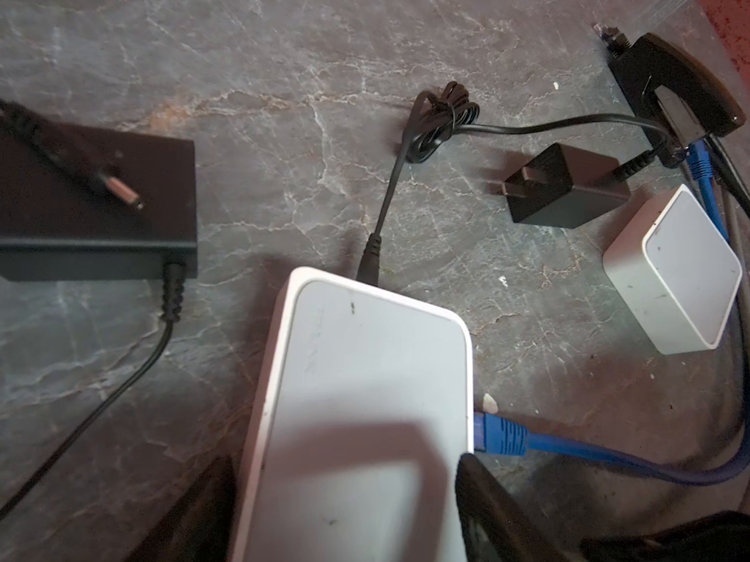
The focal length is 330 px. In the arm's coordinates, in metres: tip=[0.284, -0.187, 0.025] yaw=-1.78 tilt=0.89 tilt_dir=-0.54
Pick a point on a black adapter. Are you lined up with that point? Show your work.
Black adapter: at (42, 230)
Going straight down, the gripper lands at: (342, 477)
Error right in the image: about -0.079 m
Error up in the image: about 0.054 m
Image right, in the arm's axes = (cos(yaw), sin(yaw)) = (cos(-1.78), sin(-1.78)) = (-0.208, -0.978)
Image up, in the arm's axes = (-sin(yaw), cos(yaw)) = (0.978, -0.208)
Move = error right * image right + error up * image up = -0.079 * (-0.208, -0.978) + 0.054 * (0.978, -0.208) = (0.069, 0.066) m
Target = tip + move = (0.284, -0.187) + (0.069, 0.066) = (0.353, -0.121) m
Length of the move = sqrt(0.069^2 + 0.066^2) = 0.095 m
Lined up (within 0.02 m)? 0.095 >= 0.02, so no
